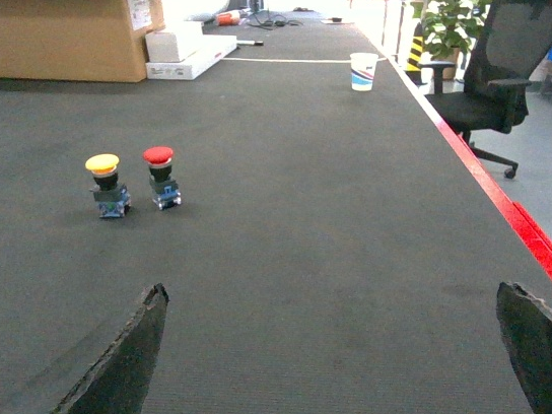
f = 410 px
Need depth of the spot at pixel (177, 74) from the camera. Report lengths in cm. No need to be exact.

Looks like 119 centimetres.

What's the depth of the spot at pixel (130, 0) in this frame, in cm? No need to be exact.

110 centimetres from the camera.

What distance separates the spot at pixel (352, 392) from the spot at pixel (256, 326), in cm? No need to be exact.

About 11 centimetres, straight-line.

